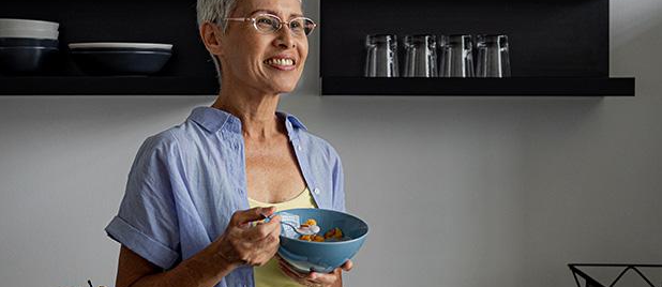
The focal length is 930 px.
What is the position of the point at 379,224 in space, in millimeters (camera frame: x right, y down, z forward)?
(120, 200, 2303)

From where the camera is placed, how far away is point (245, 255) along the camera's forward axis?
4.04ft

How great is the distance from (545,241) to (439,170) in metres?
0.32

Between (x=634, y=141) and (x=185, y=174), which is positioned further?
(x=634, y=141)

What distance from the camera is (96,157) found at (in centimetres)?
230

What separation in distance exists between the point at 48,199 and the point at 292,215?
1.16 m

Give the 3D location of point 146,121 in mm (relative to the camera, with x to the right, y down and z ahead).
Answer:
(-452, -54, 2292)

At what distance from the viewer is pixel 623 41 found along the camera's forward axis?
2258 mm

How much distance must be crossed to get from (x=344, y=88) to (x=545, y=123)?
21.6 inches

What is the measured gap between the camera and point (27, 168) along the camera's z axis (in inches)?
91.2

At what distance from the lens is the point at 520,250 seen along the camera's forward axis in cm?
230

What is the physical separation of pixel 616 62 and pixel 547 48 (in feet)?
0.58

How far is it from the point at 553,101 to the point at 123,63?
1.03 meters

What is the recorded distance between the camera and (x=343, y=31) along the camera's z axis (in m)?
2.24

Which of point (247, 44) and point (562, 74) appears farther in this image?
point (562, 74)

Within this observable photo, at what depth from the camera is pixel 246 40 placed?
54.6 inches

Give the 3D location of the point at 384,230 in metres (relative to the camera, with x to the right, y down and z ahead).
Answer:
(0.13, 0.22, 2.30)

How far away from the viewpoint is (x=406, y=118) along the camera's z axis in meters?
2.29

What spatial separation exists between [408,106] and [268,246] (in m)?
1.10

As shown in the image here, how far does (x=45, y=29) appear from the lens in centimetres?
216

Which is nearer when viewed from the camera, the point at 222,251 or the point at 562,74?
the point at 222,251
